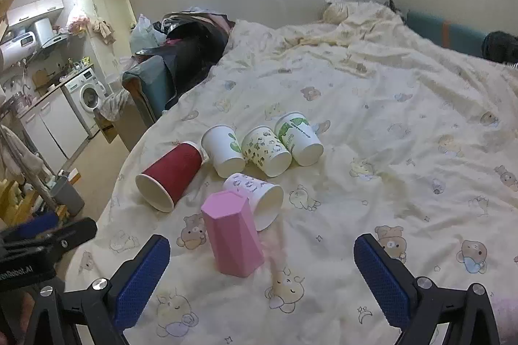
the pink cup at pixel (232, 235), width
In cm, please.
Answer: 5.5 cm.
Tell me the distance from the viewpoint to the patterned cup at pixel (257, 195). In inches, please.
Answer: 11.4 in.
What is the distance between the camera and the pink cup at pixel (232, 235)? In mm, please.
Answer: 232 mm.
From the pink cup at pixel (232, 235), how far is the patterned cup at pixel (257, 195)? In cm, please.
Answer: 7.3 cm.
